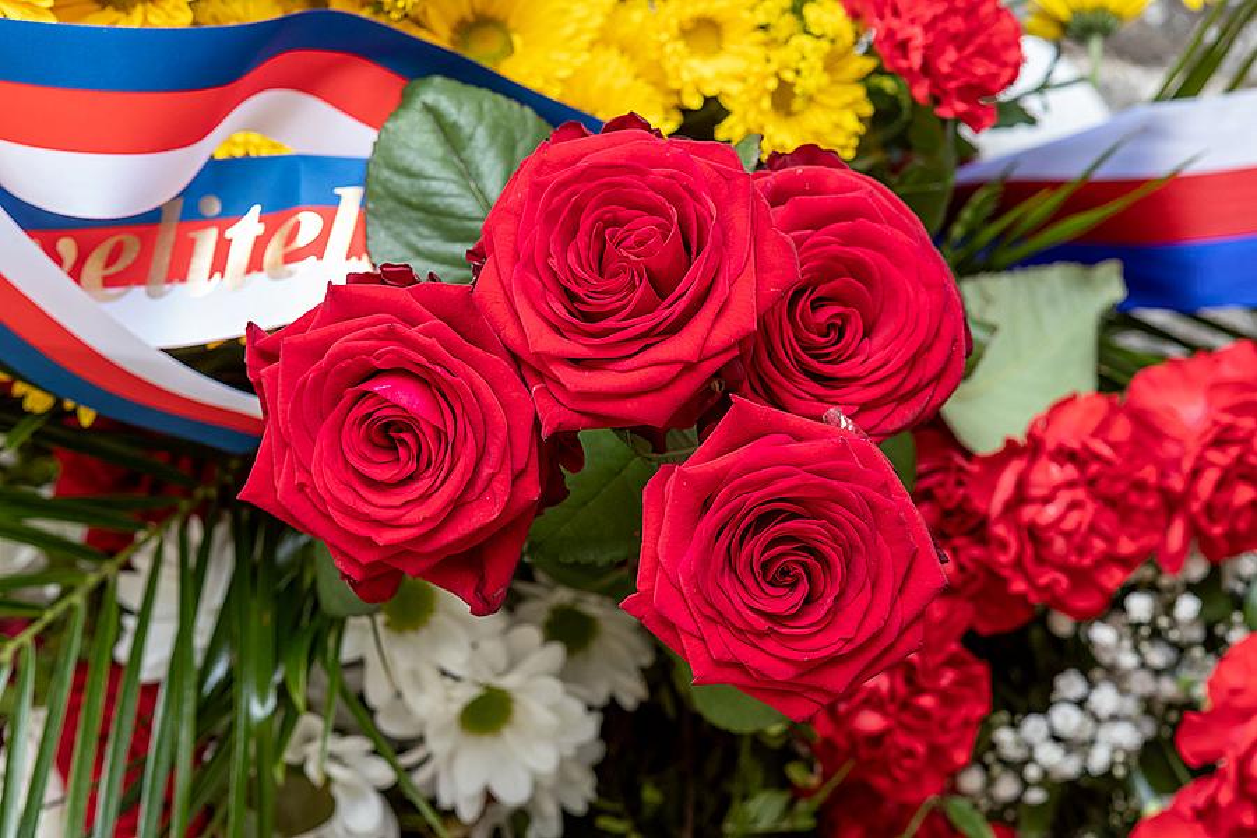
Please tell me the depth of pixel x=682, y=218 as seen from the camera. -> 39.4 cm
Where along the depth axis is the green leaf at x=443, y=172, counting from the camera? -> 47.4 cm
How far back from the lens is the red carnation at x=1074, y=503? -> 52.6 cm
